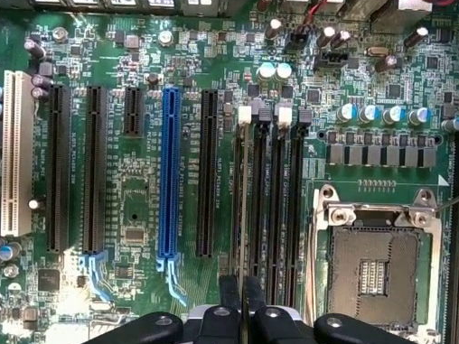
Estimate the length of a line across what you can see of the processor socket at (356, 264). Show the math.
True span ~ 7.7 cm
Opposite edges: (307, 262), (440, 268)
Span in pixels = sqrt((440 - 307)**2 + (268 - 262)**2) = 133 px
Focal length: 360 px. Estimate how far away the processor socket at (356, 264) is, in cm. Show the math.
Depth = focal length * true span / span in pixels = 360 * 7.7 / 133 = 20.8 cm
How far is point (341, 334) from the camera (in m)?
0.097
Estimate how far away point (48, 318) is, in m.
0.198
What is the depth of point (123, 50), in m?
0.195
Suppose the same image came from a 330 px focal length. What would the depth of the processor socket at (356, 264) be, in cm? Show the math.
Depth = focal length * true span / span in pixels = 330 * 7.7 / 133 = 19.1 cm
